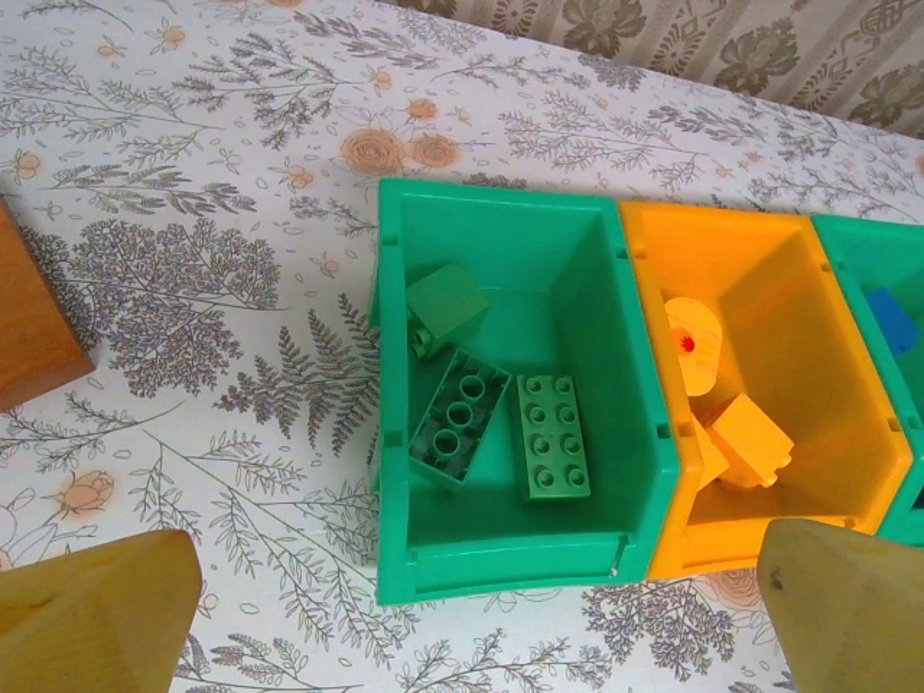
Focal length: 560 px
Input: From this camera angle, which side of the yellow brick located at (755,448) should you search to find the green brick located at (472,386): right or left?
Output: Left.
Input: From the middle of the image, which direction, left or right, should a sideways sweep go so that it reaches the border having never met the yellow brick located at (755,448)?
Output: Left.
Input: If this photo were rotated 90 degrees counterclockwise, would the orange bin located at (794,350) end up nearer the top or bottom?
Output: Top.
